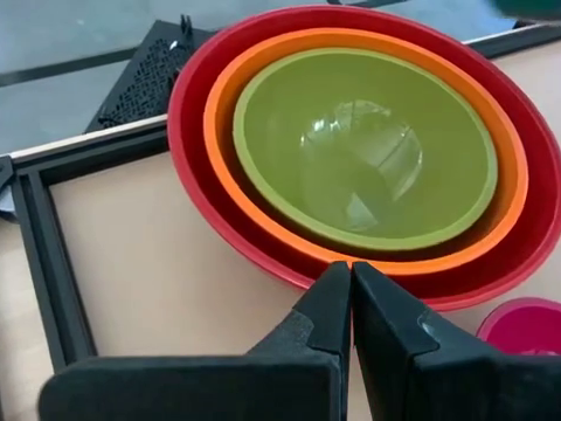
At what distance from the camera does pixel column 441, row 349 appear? ~58 millimetres.
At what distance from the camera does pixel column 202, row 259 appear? ~300 millimetres.
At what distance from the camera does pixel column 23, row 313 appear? ~265 millimetres.
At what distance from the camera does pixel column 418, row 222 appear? ~250 millimetres.
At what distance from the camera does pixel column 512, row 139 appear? ~252 millimetres.
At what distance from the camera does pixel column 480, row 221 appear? ~232 millimetres.
